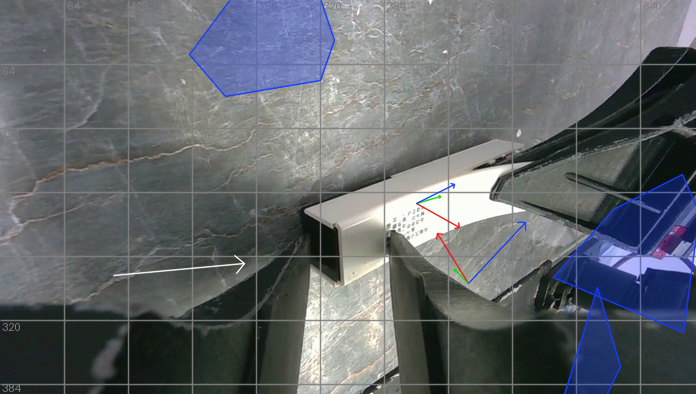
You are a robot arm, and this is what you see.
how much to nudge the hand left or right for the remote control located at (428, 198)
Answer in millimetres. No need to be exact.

About 36 mm right, I think.

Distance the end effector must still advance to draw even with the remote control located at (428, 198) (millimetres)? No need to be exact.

22 mm ahead.

